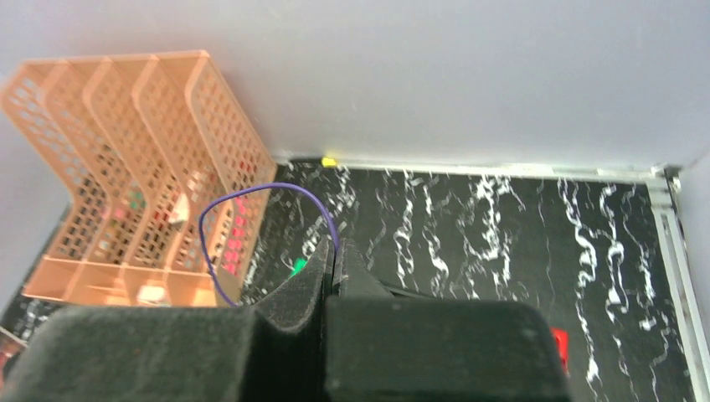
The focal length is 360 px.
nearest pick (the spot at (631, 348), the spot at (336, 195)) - The spot at (631, 348)
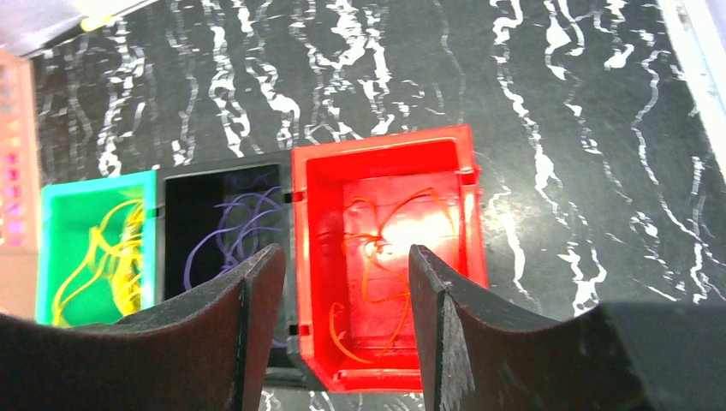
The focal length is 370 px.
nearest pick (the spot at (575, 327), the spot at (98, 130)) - The spot at (575, 327)
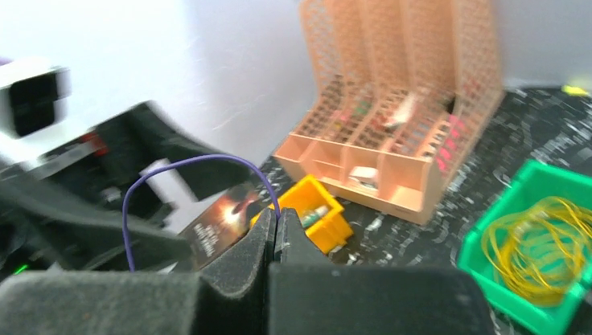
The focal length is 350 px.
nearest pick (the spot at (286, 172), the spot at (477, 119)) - The spot at (477, 119)
